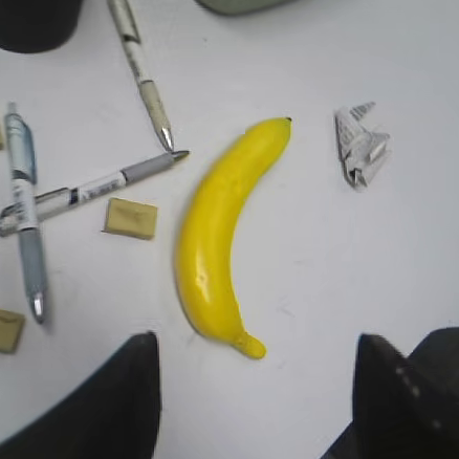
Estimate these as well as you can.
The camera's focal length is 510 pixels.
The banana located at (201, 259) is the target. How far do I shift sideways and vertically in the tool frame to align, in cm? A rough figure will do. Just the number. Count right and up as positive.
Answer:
[-3, -6]
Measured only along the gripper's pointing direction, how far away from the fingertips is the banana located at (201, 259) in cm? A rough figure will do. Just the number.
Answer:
21
